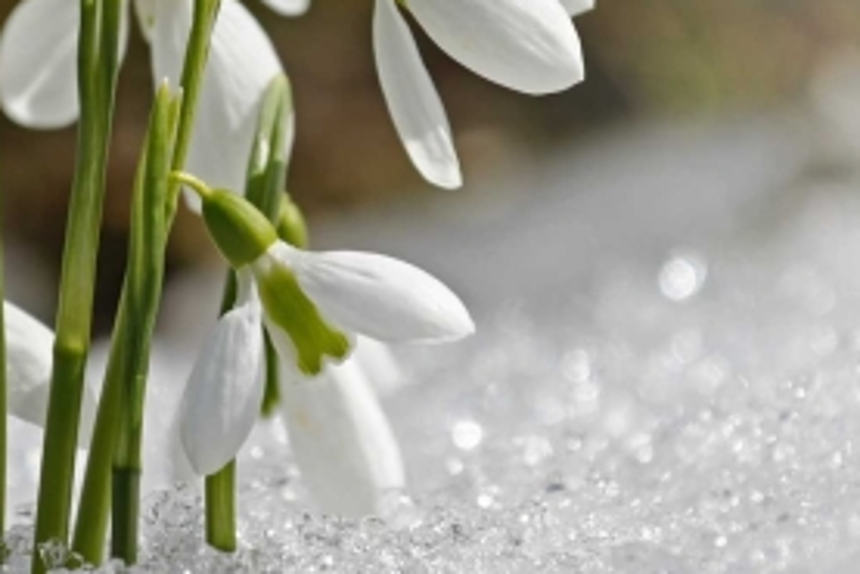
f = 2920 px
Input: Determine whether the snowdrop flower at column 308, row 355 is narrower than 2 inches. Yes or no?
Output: yes
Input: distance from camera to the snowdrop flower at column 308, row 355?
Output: 9.6 inches
